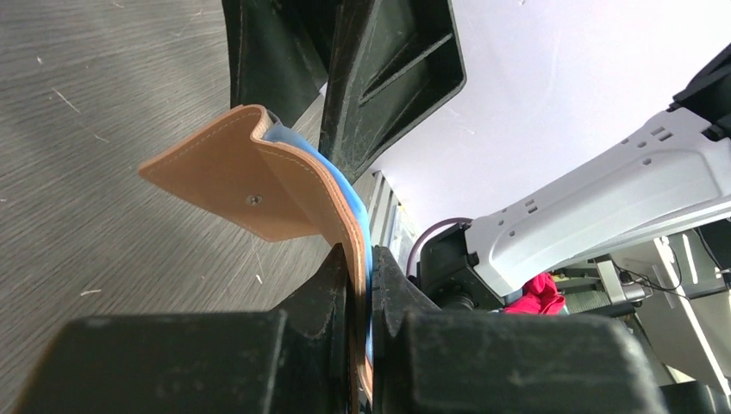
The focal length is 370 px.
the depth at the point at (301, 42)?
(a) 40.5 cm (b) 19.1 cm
b
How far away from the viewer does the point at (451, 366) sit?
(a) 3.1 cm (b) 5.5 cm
a
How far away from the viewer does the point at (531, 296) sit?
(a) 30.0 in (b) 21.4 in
a
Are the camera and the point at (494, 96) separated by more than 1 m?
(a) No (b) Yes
a
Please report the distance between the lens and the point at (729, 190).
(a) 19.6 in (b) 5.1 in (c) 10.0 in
c
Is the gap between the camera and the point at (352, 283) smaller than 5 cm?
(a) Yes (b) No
b
